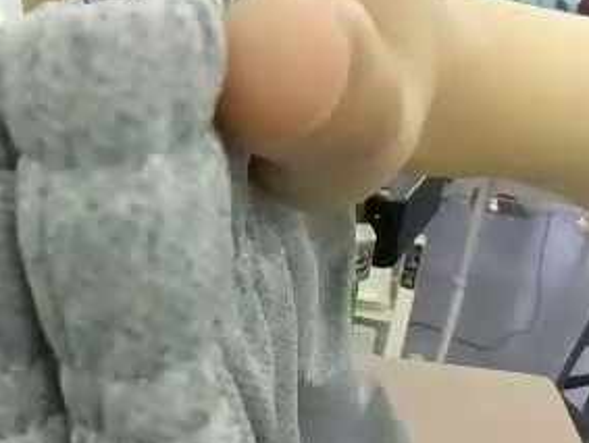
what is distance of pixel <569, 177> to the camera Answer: 19.3 cm or so.
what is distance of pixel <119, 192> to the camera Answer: 6.7 cm or so.
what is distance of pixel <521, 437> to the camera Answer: 76.8 cm or so.
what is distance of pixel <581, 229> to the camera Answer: 406.1 cm or so.
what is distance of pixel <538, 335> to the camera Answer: 287.1 cm or so.
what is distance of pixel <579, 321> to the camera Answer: 302.4 cm or so.
